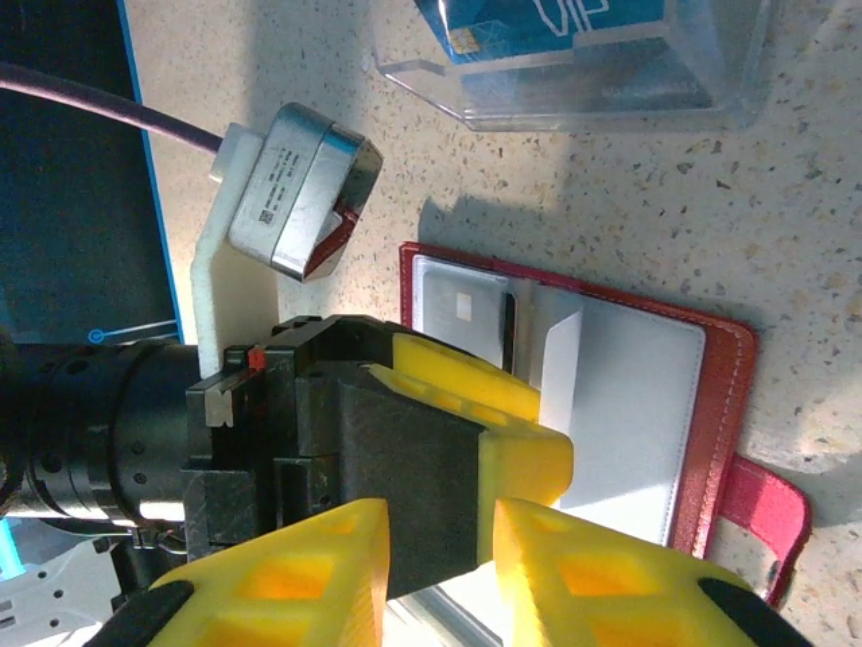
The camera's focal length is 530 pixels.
**Question:** A scan reads the image's pixels row by row starting from the top. Which does it reach first, the pale card near x=461, y=313 or the blue credit card near x=551, y=27?
**Answer:** the blue credit card

**Question:** With y measured upward from the image's bottom edge, which of the pale card near x=461, y=313 or the blue credit card near x=551, y=27 comes first when sorting by y ascending?
**Answer:** the pale card

**Question:** With depth measured from the camera, does `depth(the blue credit card near x=551, y=27) > depth(the pale card near x=461, y=313)` hold?
**Answer:** no

